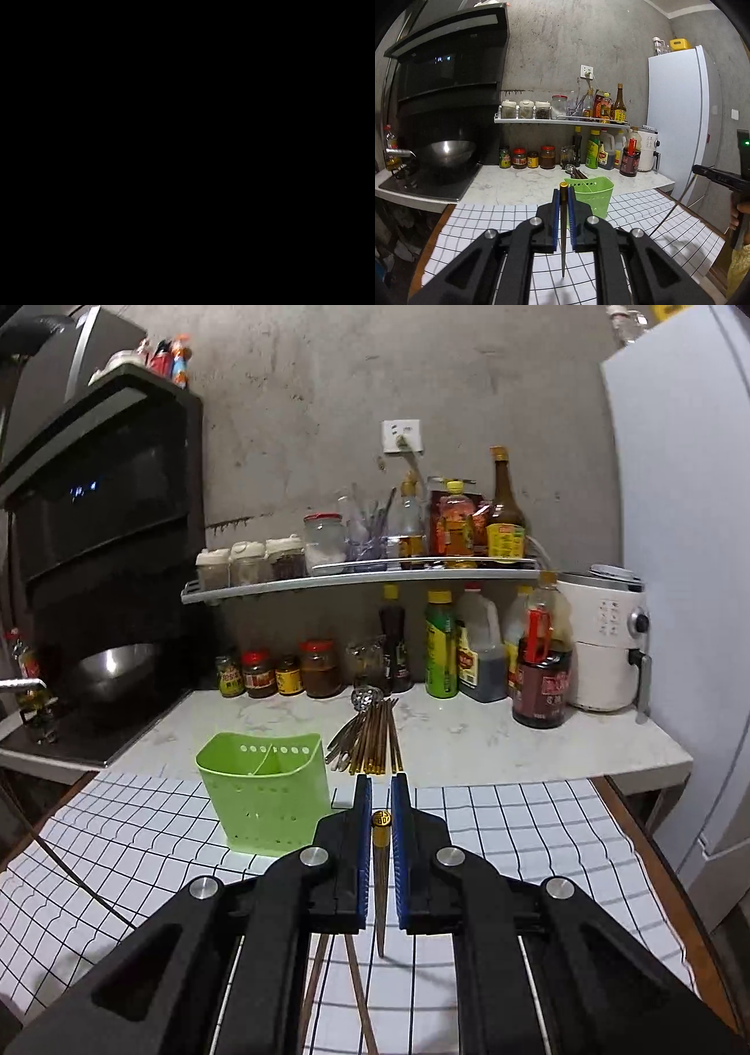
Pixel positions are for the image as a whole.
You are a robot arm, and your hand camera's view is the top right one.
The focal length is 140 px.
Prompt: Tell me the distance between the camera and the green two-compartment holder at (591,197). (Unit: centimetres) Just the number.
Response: 37.3

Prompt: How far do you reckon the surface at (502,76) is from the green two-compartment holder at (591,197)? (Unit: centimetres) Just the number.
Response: 78.9

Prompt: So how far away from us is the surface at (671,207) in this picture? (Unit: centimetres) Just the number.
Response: 46.6

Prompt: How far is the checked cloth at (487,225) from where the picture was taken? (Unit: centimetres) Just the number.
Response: 35.6

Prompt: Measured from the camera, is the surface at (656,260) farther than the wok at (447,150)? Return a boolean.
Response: false

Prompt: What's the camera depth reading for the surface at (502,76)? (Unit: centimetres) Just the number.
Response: 69.7

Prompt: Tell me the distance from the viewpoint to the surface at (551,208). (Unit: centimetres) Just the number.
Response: 8.9

